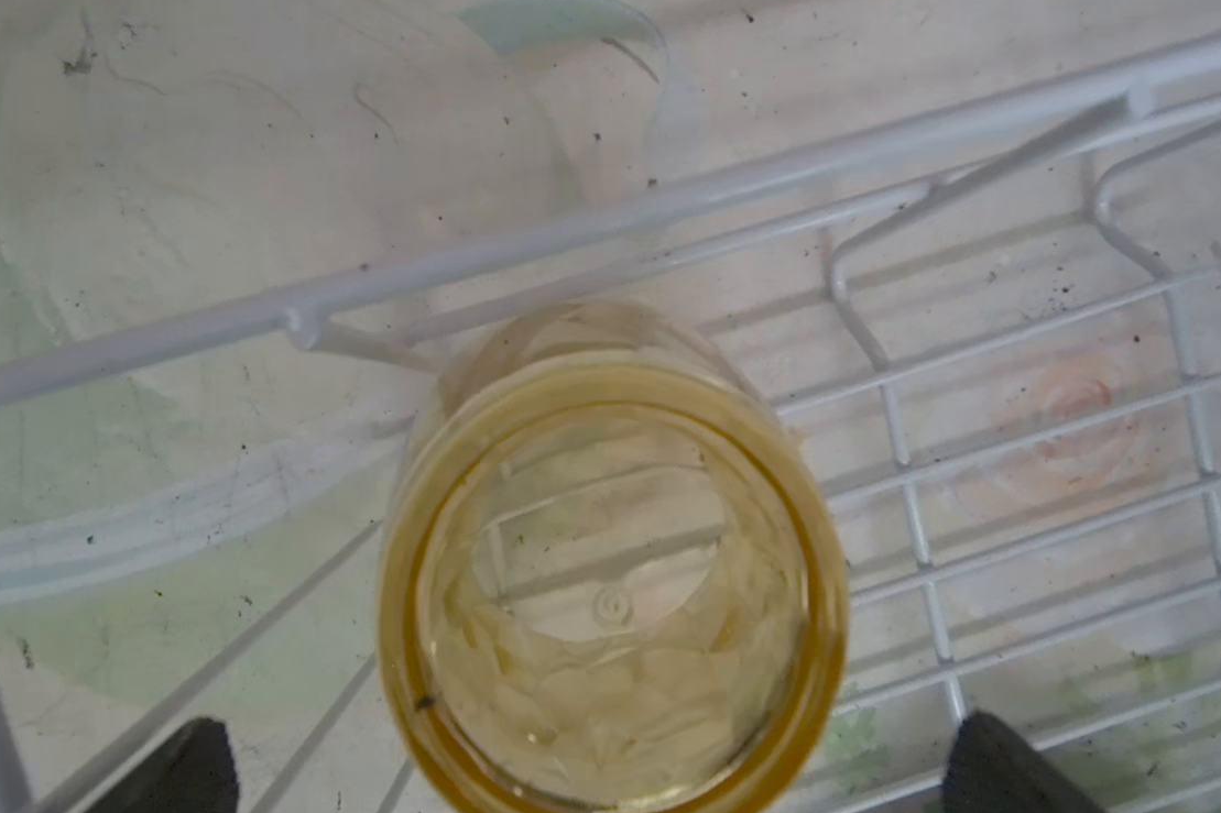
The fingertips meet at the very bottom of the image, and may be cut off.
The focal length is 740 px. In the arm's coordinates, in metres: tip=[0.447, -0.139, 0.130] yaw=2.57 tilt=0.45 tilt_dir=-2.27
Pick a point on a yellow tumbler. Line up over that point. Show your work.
Yellow tumbler: at (612, 611)
Spot straight below the gripper: (587, 757)
Offset right in the image ~ 0.014 m
Offset up in the image ~ -0.024 m, ignoring height (the point only appears above the landing spot because of the viewpoint)
Image right, in the arm's axes = (cos(yaw), sin(yaw)) = (cos(2.57), sin(2.57)) = (-0.841, 0.541)
Image up, in the arm's axes = (-sin(yaw), cos(yaw)) = (-0.541, -0.841)
Move = offset right * image right + offset up * image up = 0.014 * (-0.841, 0.541) + (-0.024) * (-0.541, -0.841) = (0.001, 0.028) m
Target = tip + move = (0.447, -0.139) + (0.001, 0.028) = (0.448, -0.111) m
Length of the move = sqrt(0.001**2 + 0.028**2) = 0.028 m
Lined up before the move (within 0.02 m)? 0.028 >= 0.02, so no
